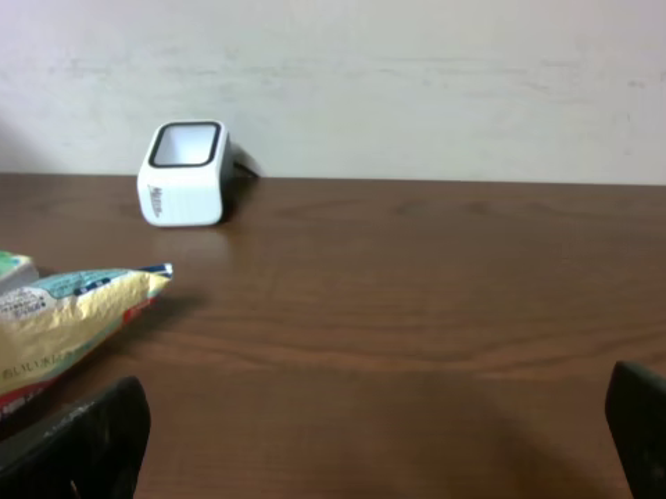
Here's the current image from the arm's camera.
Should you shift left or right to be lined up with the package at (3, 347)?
Left.
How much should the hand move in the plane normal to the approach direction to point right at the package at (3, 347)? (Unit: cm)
20.4 cm to the left, 8.3 cm down.
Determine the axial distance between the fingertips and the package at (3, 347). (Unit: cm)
13.0 cm.
